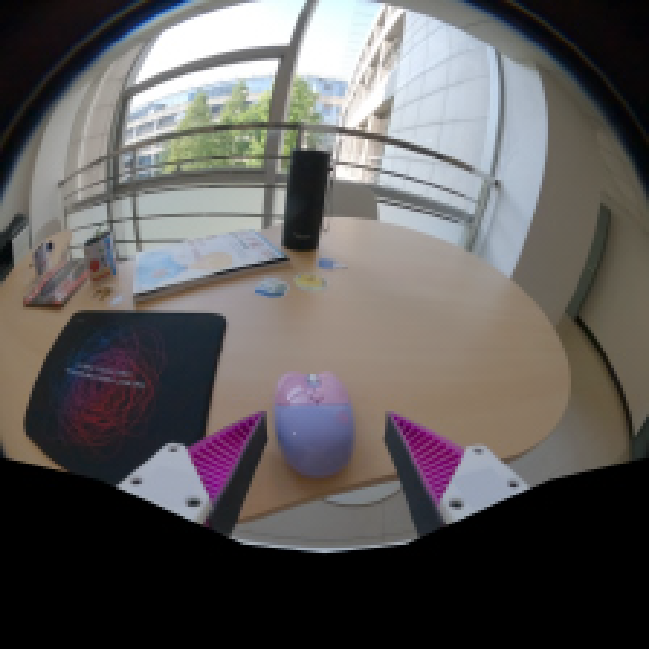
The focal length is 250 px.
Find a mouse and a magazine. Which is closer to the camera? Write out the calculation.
Mouse: at (314, 415), depth ≈ 18.3 cm
Magazine: at (192, 262), depth ≈ 39.7 cm
Depths: 18.3 < 39.7
Closer to the camera: mouse
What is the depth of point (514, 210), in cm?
116.2
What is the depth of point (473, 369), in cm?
29.7
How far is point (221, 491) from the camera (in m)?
0.075
